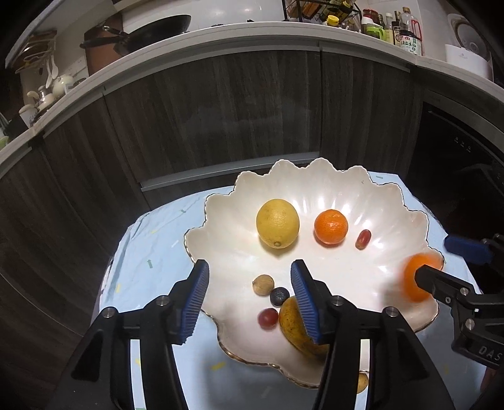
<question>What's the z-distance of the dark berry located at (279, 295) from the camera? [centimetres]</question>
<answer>About 18.6 centimetres.</answer>
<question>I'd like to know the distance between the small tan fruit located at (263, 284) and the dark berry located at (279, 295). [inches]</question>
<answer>About 0.8 inches.</answer>
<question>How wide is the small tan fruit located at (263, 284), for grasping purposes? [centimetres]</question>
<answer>About 2.1 centimetres.</answer>
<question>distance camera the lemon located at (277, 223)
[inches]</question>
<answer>About 8.4 inches.</answer>
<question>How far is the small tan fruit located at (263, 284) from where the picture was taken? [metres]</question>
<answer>About 0.191 metres.</answer>
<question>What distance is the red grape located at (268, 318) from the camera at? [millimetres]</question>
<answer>About 160 millimetres.</answer>
